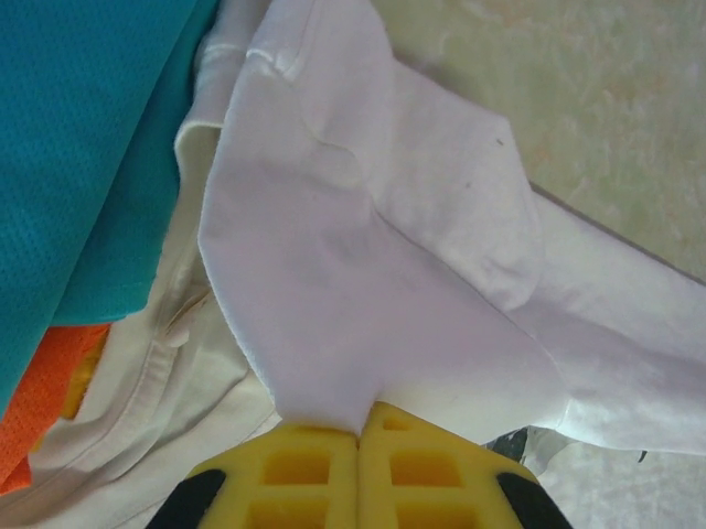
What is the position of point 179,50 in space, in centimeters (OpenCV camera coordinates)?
(-4.4, -5.5, 11.0)

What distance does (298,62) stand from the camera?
13.2cm

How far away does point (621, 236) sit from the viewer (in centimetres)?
32.4

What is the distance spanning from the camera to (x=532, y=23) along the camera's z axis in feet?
0.83

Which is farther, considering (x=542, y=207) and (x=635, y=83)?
(x=635, y=83)

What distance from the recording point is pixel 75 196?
0.10m

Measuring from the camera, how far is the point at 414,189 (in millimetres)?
200

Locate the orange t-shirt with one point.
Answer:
[50,386]

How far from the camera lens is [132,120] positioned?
0.344ft

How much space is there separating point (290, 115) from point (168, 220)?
4.8 cm

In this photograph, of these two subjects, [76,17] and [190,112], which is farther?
[190,112]

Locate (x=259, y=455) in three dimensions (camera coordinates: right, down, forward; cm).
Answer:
(-1.5, 3.1, 6.9)

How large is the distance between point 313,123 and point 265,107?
29 mm

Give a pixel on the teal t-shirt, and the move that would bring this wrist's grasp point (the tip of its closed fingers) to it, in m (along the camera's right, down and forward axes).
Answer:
[77,143], offset (-0.064, -0.057, 0.002)

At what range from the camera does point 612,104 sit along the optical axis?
11.83 inches

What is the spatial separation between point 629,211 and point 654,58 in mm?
114

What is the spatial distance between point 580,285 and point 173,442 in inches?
10.43

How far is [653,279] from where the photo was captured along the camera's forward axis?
1.108 feet

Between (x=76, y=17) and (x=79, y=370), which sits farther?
(x=79, y=370)
